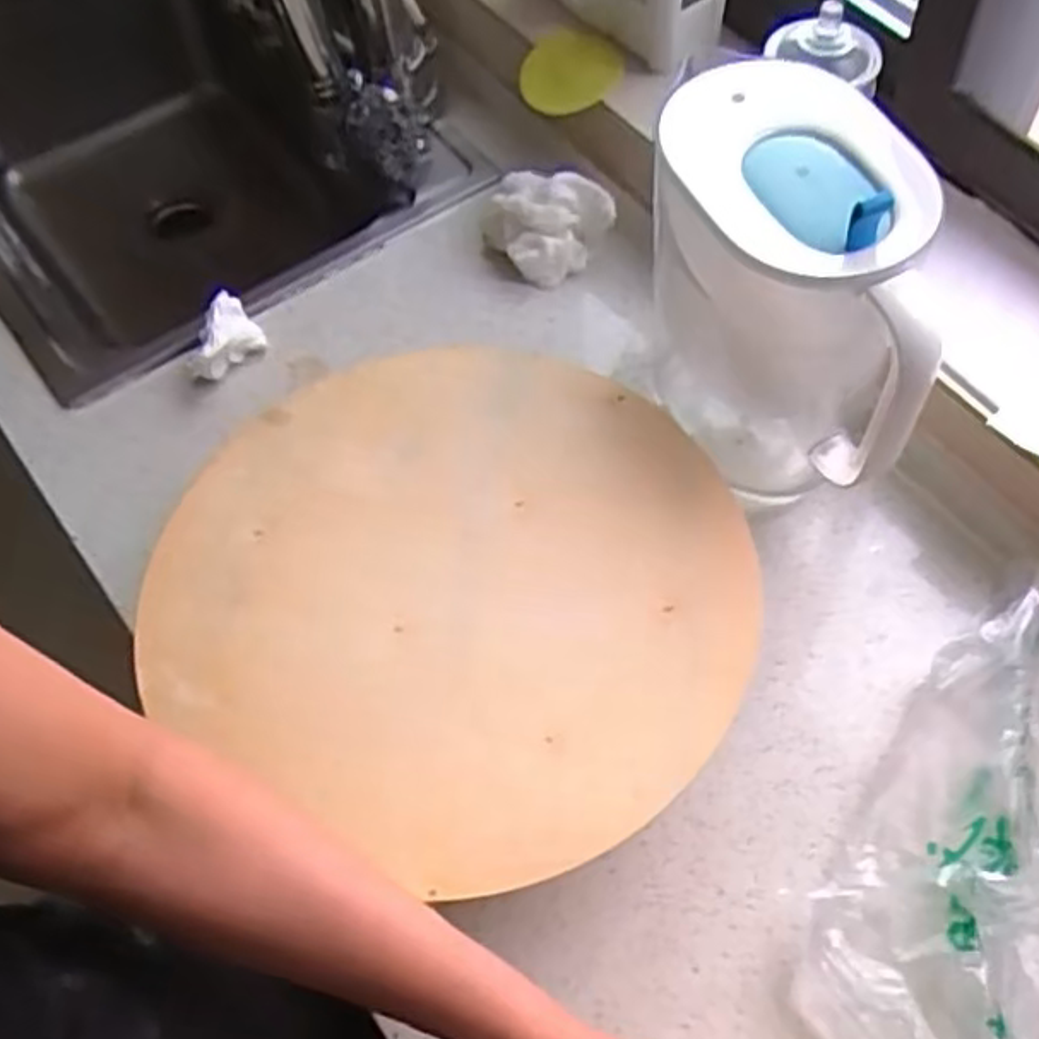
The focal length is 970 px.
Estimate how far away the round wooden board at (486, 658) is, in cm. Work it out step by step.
Opposite edges: (136, 623), (762, 623)
Actual span: about 38.4 cm
Apparent span = 762 - 136 = 626 px
Depth = focal length * actual span / apparent span = 970 * 38.4 / 626 = 59.5 cm
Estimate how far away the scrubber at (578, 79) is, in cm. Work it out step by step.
Opposite edges: (518, 73), (624, 73)
Actual span: about 9.2 cm
Apparent span = 624 - 518 = 106 px
Depth = focal length * actual span / apparent span = 970 * 9.2 / 106 = 84.2 cm
